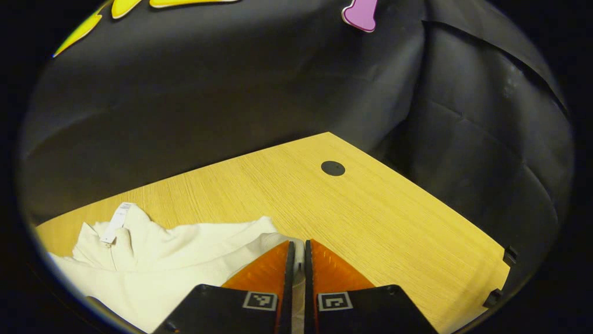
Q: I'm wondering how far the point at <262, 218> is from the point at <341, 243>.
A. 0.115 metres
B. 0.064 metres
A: A
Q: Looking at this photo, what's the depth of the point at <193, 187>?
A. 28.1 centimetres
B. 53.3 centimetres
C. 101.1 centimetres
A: A
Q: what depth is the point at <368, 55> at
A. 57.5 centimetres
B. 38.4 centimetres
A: B
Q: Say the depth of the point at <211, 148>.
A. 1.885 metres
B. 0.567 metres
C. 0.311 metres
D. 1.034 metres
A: C
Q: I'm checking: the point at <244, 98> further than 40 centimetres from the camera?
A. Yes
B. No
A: B
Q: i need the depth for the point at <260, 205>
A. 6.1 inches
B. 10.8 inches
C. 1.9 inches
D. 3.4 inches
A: B
